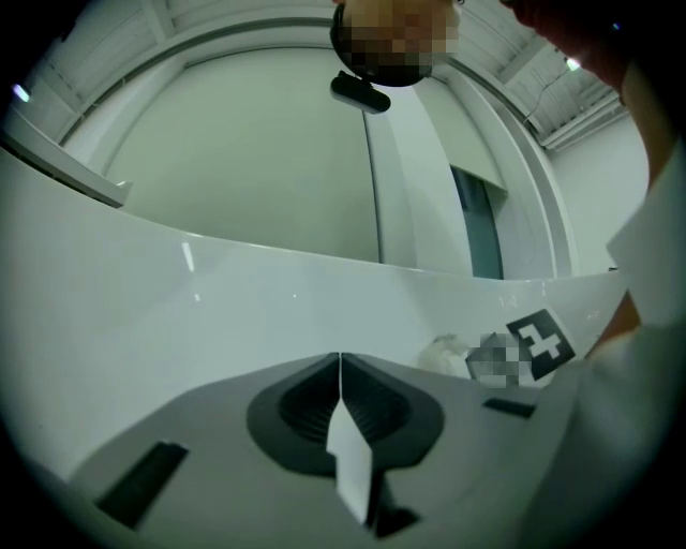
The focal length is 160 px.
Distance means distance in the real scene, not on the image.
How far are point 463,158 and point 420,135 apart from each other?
47.2 centimetres

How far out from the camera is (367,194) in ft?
1.71

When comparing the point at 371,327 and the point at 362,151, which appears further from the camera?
the point at 362,151

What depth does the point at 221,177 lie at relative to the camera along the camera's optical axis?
15.67 inches

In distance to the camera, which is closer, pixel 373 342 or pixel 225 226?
pixel 373 342

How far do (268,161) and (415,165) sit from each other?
46.7 cm

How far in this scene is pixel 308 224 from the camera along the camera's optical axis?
46.6 cm

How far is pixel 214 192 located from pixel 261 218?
0.19m

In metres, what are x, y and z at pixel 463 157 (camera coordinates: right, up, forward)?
(0.666, 0.654, 0.650)

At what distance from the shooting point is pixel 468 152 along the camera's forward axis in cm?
65.6

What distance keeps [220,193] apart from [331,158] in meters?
0.39

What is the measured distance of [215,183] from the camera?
39.4 cm

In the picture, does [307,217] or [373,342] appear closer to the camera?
[373,342]

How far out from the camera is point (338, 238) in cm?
48.0

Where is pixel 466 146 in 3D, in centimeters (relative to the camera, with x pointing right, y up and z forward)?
(71.9, 75.0, 65.0)

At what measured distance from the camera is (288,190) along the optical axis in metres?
0.46

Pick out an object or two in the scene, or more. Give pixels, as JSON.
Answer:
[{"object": "cloth", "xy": [442, 352]}]

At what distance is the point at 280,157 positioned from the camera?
45.3 cm
